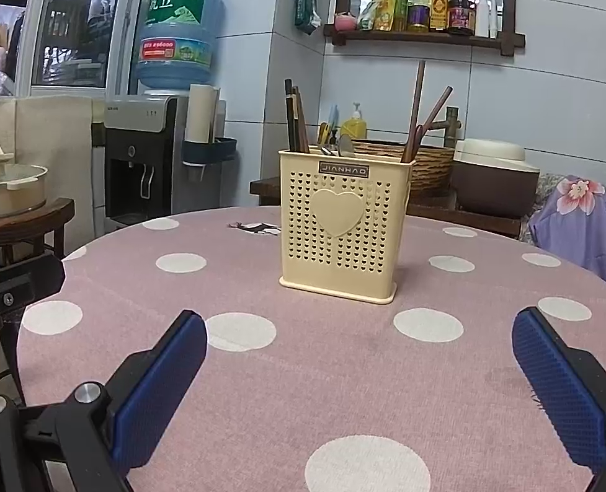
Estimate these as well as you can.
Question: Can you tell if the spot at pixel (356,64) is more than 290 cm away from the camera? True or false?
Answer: false

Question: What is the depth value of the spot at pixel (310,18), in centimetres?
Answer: Roughly 113.5 cm from the viewpoint.

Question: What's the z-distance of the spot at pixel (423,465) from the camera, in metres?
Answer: Somewhere near 0.193 m.

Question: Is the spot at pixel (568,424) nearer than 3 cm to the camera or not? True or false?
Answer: false

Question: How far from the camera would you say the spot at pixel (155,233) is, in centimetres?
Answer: 59.8 cm or so.

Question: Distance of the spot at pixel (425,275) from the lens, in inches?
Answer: 19.3 in.

